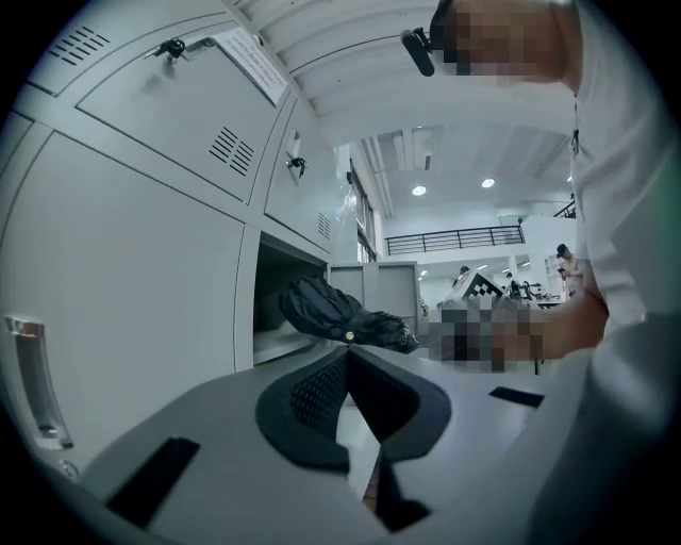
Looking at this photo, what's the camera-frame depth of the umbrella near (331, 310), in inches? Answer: 9.6 in from the camera.
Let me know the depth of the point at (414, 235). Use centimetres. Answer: Approximately 592.7 cm.
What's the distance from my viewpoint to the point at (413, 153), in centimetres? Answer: The depth is 364.0 cm.
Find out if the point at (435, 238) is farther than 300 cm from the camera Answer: Yes
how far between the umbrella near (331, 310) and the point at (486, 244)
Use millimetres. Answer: Around 7362 mm, point to point.
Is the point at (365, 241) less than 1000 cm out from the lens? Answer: Yes
